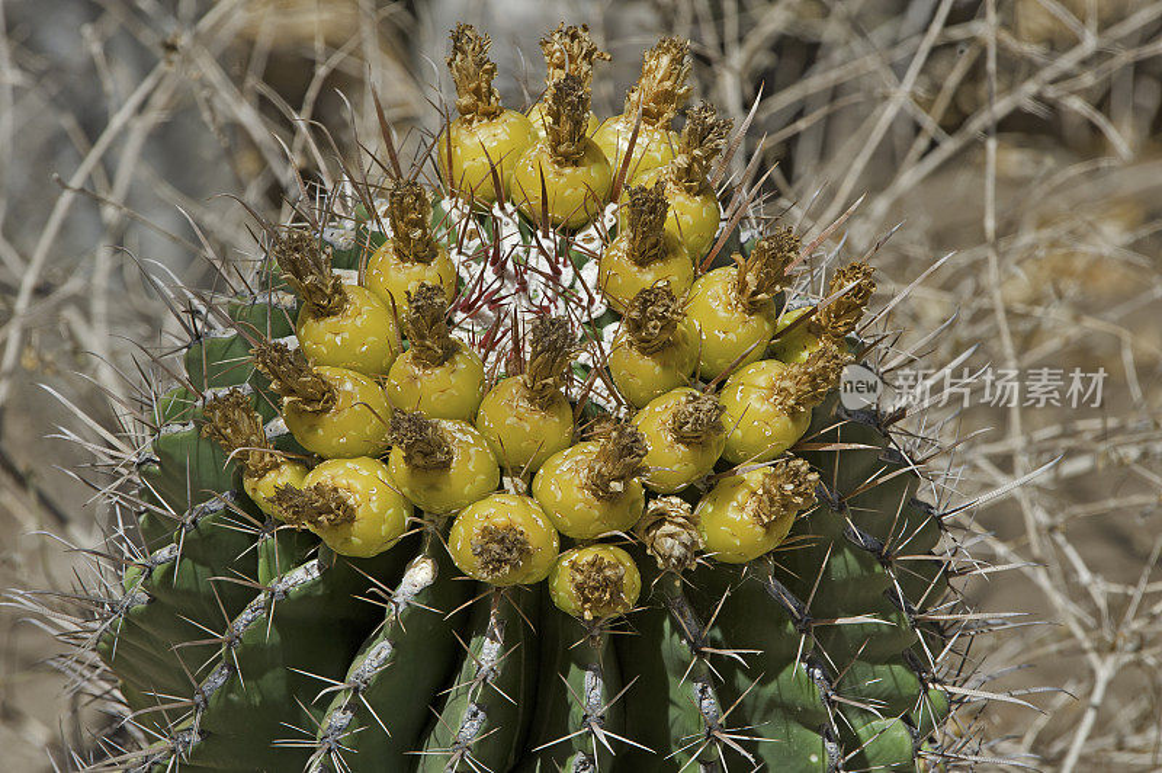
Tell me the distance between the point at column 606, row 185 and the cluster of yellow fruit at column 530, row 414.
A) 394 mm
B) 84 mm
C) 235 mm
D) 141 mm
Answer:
B
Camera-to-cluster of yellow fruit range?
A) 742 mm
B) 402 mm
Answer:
B
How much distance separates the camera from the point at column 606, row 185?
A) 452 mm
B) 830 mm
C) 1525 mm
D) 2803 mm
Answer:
A
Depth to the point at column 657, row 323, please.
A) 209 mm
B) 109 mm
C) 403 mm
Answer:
C
